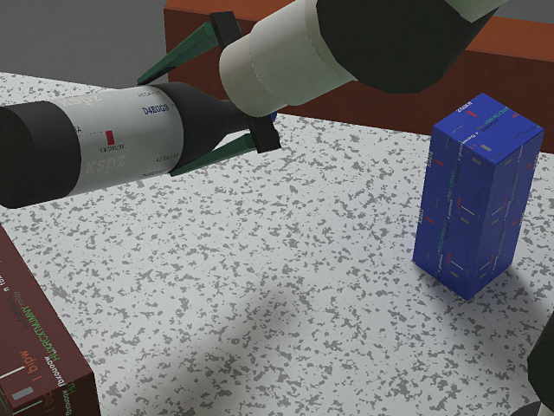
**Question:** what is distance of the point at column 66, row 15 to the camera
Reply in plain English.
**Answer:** That's 2699 millimetres.

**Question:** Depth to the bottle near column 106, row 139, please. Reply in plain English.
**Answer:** It's about 828 millimetres away.

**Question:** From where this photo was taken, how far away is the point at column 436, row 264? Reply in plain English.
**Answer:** It's roughly 1060 millimetres from the lens.

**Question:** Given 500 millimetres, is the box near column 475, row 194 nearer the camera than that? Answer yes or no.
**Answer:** no

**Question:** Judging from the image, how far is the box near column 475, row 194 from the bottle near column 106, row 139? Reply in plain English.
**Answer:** About 338 millimetres, straight-line.

